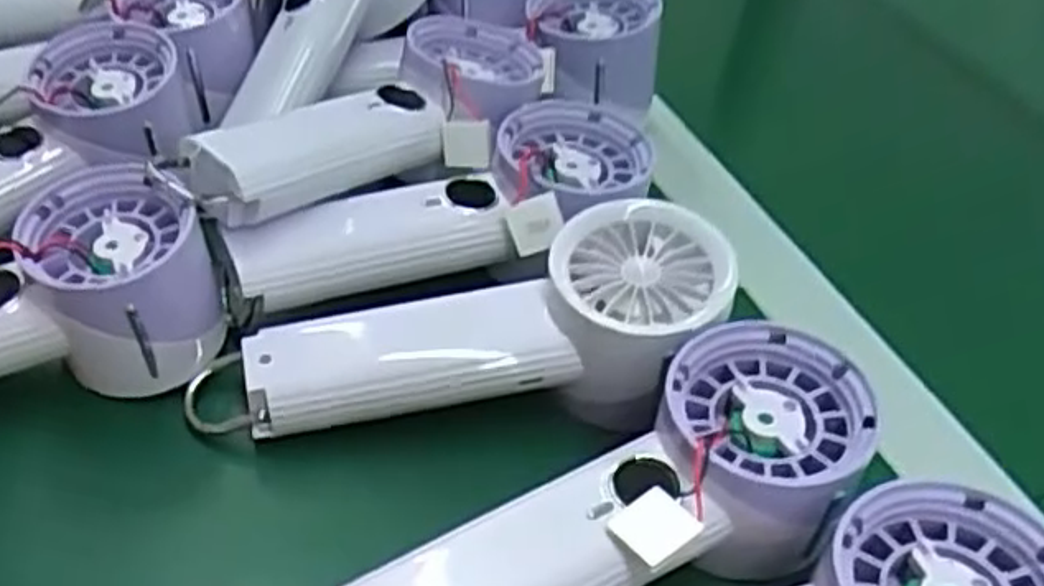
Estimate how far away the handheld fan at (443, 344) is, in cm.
36.7
